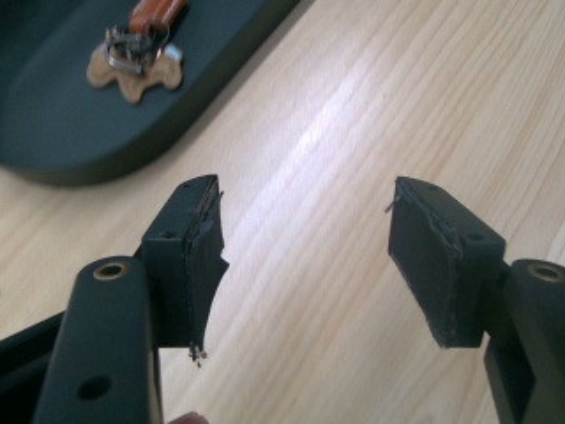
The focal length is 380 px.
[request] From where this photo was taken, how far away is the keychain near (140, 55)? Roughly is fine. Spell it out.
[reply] twenty-two centimetres
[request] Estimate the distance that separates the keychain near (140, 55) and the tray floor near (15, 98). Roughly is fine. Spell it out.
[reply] eight centimetres
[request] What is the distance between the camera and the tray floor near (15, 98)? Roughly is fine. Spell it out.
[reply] twenty-three centimetres
